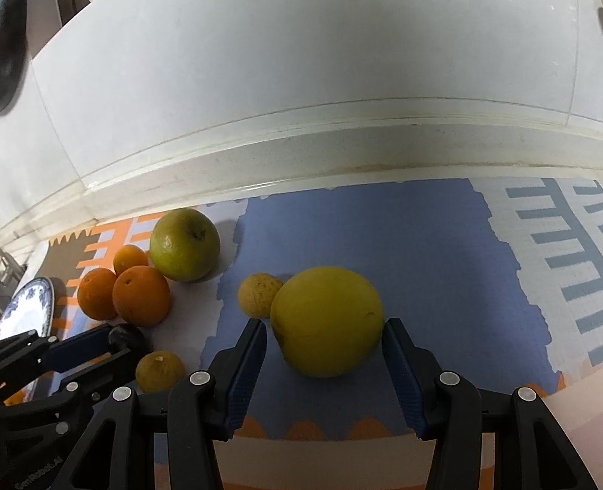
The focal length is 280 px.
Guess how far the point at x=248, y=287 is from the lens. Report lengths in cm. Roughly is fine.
Approximately 14 cm.
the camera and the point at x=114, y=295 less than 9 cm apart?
no
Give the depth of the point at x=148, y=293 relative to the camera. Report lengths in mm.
The camera is 150 mm from the point at x=148, y=293.
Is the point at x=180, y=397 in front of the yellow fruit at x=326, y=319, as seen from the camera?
yes
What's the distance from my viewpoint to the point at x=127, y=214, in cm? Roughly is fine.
28 cm from the camera.
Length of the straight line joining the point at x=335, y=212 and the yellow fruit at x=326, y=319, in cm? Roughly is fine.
The distance is about 11 cm.
